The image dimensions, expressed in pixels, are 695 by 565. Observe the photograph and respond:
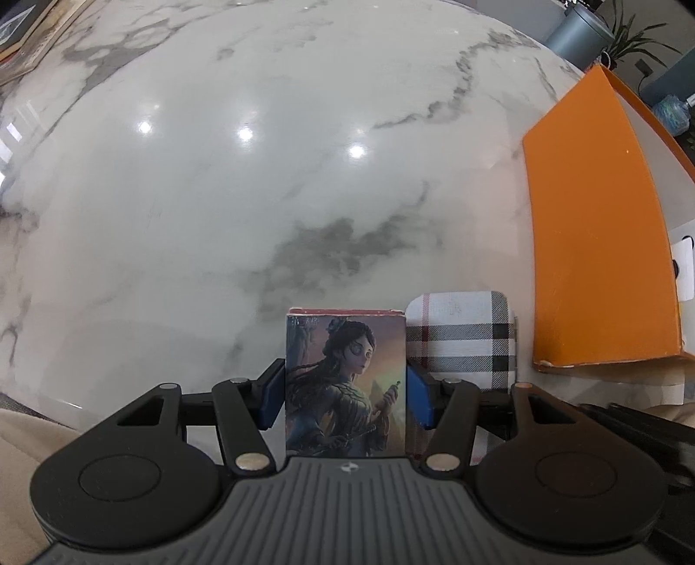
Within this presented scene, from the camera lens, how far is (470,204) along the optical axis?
0.717 ft

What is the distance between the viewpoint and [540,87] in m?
0.299

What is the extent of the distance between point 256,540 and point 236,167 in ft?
0.655

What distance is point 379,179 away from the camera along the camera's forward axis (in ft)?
0.680

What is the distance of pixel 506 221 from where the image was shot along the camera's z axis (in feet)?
0.733

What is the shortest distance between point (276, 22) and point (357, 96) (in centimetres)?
13.8

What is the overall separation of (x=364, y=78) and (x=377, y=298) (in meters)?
0.187

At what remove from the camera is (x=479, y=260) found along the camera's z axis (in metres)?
0.209

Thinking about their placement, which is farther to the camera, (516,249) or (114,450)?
(516,249)

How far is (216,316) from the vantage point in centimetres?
16.6

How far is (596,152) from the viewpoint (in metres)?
0.157

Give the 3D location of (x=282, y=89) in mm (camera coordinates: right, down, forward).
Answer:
(-50, -154, 212)

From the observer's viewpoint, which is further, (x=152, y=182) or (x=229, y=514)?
(x=152, y=182)

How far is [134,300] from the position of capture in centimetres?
15.8

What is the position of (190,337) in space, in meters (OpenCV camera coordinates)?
(-0.086, 0.026, 0.161)

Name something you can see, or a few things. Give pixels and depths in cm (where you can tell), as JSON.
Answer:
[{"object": "glossy white marble table", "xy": [261, 195], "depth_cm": 18.8}, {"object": "plaid case", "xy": [463, 334]}, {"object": "illustrated card box", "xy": [345, 382], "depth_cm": 12.7}]

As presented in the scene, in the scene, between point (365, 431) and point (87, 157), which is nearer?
point (365, 431)

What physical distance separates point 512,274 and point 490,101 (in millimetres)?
185
